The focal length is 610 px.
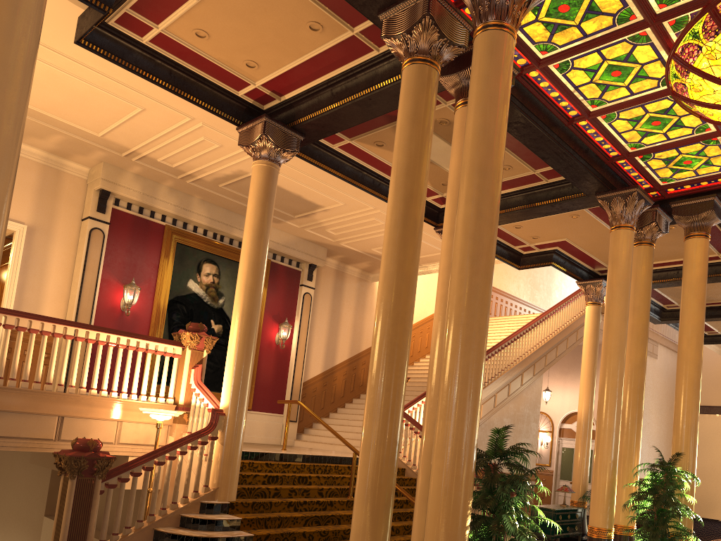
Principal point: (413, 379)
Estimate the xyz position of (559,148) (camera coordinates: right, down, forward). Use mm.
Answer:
(1948, -3046, 8088)

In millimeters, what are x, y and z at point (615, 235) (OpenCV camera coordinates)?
(3083, -2164, 9204)

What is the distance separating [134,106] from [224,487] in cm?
564

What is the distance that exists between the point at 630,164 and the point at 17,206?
10026 mm

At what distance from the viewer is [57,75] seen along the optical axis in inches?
323

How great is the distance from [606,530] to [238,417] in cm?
536

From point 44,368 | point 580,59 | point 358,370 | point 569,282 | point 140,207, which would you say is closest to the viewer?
point 580,59

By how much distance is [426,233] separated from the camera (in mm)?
13028

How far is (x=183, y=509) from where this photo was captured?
24.1ft

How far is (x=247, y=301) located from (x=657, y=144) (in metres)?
5.85

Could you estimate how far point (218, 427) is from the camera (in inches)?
304

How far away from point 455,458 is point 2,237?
10.6 feet

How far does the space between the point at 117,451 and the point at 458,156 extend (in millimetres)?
5659

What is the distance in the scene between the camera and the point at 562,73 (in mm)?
6946

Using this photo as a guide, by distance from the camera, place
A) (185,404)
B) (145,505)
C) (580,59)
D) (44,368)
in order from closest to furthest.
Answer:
(580,59), (145,505), (185,404), (44,368)

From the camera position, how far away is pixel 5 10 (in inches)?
94.3

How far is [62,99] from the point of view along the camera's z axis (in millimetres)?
8836

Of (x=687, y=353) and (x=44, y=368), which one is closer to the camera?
(x=687, y=353)

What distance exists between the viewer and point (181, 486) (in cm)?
847

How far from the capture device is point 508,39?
5.08 metres

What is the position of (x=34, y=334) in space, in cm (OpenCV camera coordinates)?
(-446, -54, 728)

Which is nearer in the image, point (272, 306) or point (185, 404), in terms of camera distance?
point (185, 404)
